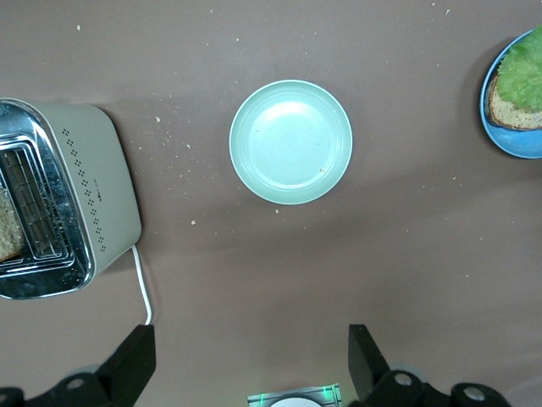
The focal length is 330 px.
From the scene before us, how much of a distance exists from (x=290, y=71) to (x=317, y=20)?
0.277 ft

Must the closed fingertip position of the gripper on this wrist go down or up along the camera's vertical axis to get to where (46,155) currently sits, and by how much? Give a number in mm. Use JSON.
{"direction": "up", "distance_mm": 122}

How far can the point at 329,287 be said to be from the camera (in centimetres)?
62.1

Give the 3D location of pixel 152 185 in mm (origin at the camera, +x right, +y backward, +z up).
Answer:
(-212, -571, 38)

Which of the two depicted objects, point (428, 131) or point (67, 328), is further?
point (67, 328)

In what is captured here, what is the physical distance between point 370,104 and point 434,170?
16.0cm

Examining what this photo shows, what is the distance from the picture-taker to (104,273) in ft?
2.021

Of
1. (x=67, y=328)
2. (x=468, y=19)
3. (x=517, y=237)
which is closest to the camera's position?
(x=468, y=19)

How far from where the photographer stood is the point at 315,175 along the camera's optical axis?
559mm

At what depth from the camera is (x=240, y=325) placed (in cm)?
64.4

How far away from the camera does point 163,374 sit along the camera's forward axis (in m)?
0.677

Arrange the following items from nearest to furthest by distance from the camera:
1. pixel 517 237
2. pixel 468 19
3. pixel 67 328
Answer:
pixel 468 19 → pixel 517 237 → pixel 67 328

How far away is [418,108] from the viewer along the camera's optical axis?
1.756ft

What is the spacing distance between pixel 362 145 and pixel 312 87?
0.128 metres

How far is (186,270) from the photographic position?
0.614 metres

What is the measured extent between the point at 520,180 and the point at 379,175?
0.246 m

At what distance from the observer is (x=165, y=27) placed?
50.6cm

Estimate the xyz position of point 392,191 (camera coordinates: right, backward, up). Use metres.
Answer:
(0.207, -0.572, 0.028)

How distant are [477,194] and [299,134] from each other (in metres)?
0.331

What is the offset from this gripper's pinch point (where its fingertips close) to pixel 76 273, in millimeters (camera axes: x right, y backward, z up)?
(-244, -255, -23)

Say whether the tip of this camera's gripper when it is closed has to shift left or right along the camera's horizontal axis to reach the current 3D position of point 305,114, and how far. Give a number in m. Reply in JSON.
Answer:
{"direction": "right", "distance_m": 0.061}

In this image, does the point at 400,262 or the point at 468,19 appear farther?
the point at 400,262

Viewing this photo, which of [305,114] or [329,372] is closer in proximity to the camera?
[305,114]

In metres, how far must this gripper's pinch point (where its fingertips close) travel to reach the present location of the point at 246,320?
0.504

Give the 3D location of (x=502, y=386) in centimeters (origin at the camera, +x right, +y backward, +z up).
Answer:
(47.6, -67.7, -37.2)

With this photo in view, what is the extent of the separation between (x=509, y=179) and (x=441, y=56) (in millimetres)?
243

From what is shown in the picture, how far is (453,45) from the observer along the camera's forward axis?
1.676ft
